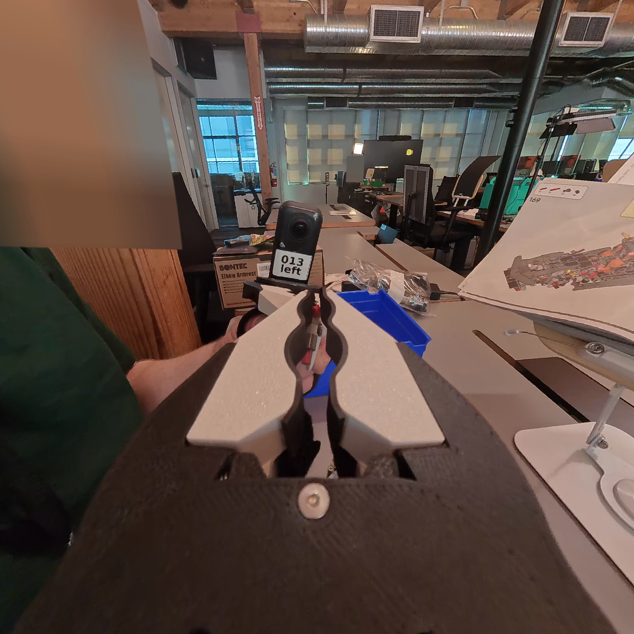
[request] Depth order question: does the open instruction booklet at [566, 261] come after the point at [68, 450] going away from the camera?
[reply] yes
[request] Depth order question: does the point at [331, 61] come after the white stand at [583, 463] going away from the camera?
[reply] yes
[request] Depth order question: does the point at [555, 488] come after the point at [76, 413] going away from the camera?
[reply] yes
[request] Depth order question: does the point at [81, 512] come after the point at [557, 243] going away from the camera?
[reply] no
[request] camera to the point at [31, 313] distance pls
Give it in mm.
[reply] approx. 232 millimeters
